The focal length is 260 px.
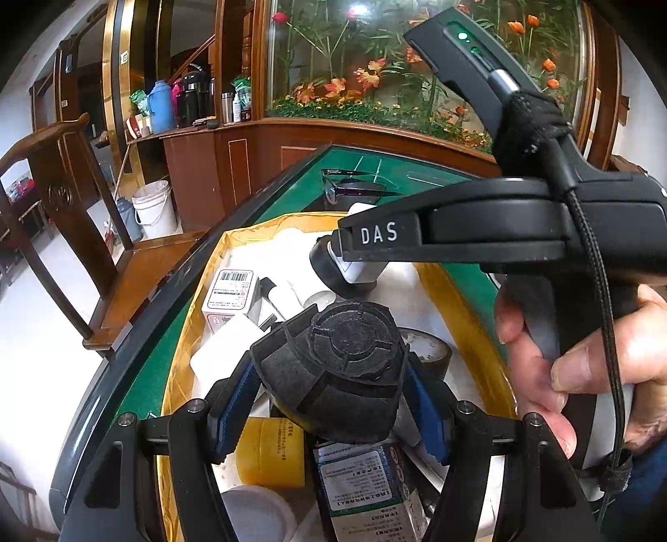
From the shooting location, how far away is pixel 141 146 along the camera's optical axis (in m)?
1.237

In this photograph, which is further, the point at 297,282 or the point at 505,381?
the point at 297,282

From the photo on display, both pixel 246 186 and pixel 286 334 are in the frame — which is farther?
pixel 246 186

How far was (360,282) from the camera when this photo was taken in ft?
0.596

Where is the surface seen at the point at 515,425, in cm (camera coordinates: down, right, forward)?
(4.6, 6.3, 6.0)

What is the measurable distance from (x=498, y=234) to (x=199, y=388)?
0.174 metres

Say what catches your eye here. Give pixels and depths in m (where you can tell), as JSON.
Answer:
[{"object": "charger", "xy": [359, 267]}, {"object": "barcoded carton", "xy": [229, 292], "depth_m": 0.172}, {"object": "black tape roll", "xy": [325, 267], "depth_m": 0.186}, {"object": "wooden chair", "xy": [66, 232]}, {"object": "yellow-rimmed box", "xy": [179, 355], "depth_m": 0.130}, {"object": "printed carton", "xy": [363, 484], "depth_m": 0.084}]

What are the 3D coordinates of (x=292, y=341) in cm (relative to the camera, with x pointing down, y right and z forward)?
(2.2, -1.5, 10.2)

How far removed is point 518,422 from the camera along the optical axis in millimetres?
61

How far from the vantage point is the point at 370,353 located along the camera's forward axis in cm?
9.9

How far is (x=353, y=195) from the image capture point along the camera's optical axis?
12.38 inches

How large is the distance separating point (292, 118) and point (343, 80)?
33.6cm

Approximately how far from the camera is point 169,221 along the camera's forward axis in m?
1.517

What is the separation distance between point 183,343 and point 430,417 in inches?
5.53

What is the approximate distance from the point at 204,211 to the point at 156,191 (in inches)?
18.61

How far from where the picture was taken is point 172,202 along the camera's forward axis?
1508 millimetres

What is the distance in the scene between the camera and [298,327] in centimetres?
10.8

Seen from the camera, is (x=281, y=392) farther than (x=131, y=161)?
No
